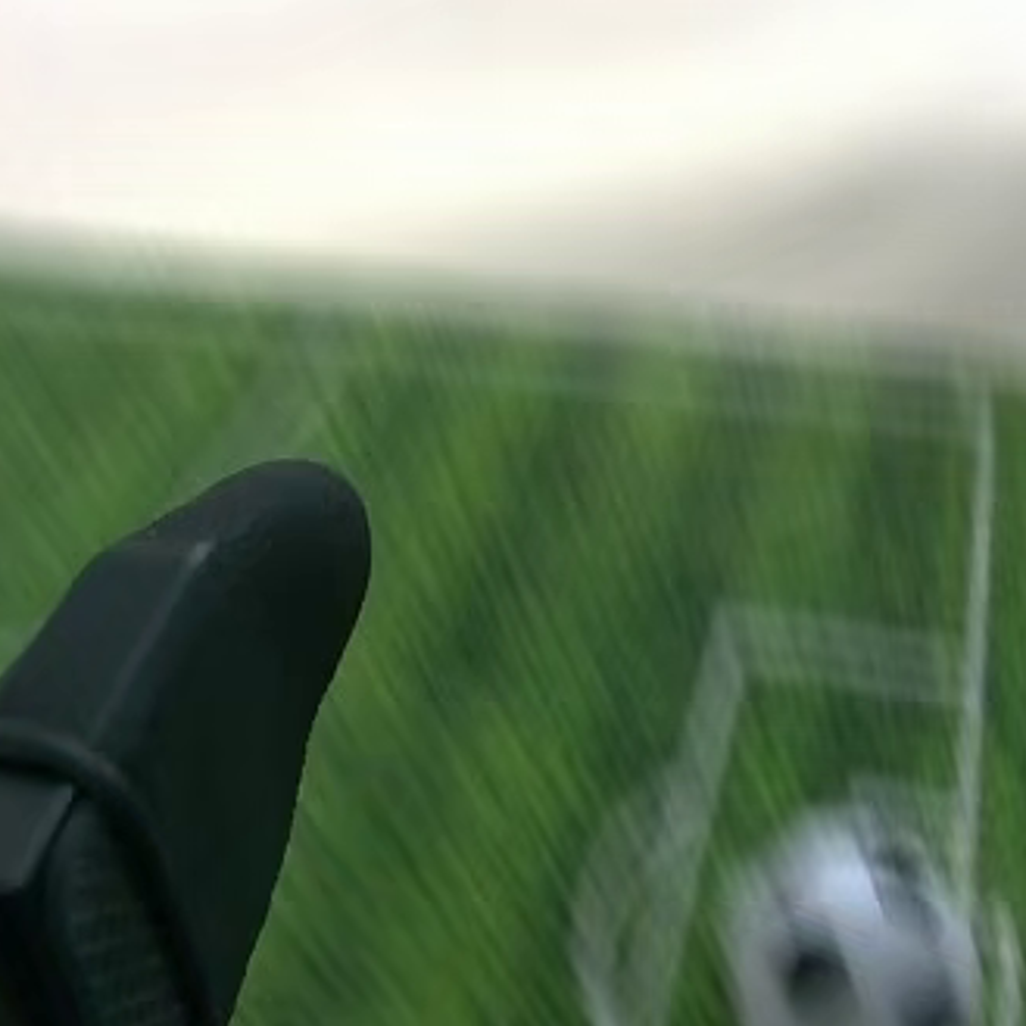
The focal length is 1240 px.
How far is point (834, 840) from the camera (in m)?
0.136
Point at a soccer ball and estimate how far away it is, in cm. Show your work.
Location: (852, 968)
Opposite edges: (731, 969), (977, 969)
Apparent span = 977 − 731 = 246 px
Physical span ≈ 2.5 cm
Depth = focal length × physical span / apparent span = 1240 × 2.5 / 246 = 12.6 cm
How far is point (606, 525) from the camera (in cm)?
17.8
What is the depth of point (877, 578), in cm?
16.6
